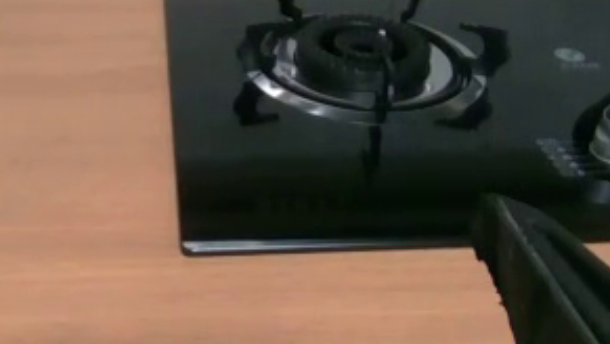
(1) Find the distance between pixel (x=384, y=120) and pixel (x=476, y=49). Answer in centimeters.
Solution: 15.0 centimeters
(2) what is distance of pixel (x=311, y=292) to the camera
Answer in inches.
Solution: Pixel (x=311, y=292) sits about 15.6 inches away.
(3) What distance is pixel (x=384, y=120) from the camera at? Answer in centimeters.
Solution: Approximately 53.9 centimeters.
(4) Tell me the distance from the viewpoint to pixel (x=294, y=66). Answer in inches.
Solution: 23.0 inches or so.
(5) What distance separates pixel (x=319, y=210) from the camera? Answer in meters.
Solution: About 0.452 meters from the camera.
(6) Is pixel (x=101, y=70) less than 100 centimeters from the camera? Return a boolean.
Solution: true
